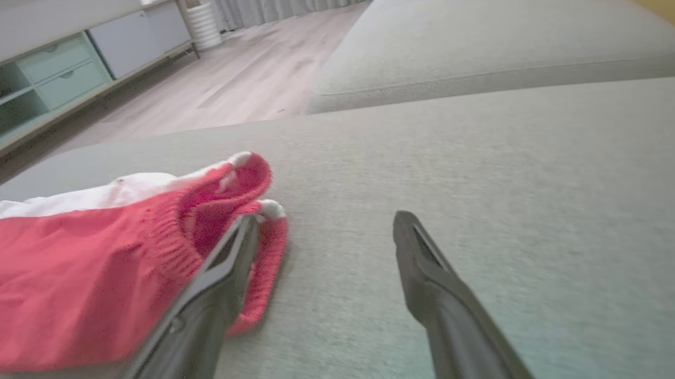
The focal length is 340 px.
Please report the distance between the lens and the surface at (674, 195).

17.3 cm.

Please compute the straight-line distance between the surface at (490, 75) and the surface at (533, 237).

36.0 cm.

What is the distance between the camera and the surface at (490, 75)?

46.4 cm.

